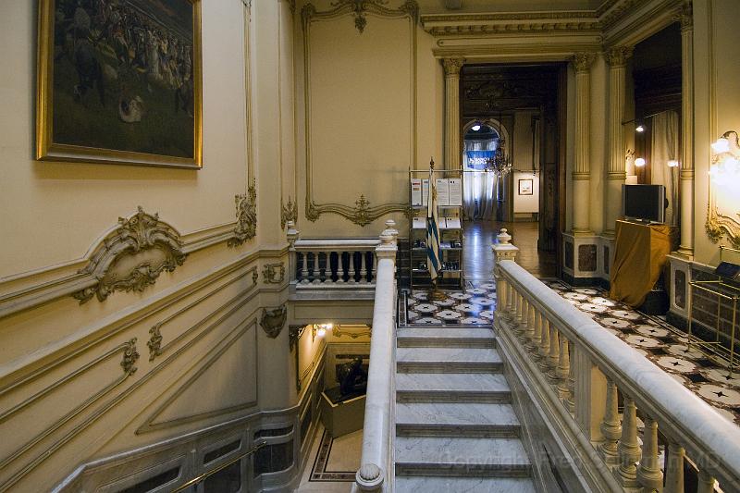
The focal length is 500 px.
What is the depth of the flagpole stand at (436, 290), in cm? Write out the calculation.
Edges: (437, 277), (437, 300)
Actual span ≈ 30.2 cm
Apparent span = 300 - 277 = 23 px
Distance from the camera = focal length × actual span / apparent span = 500 × 30.2 / 23 = 656.5 cm
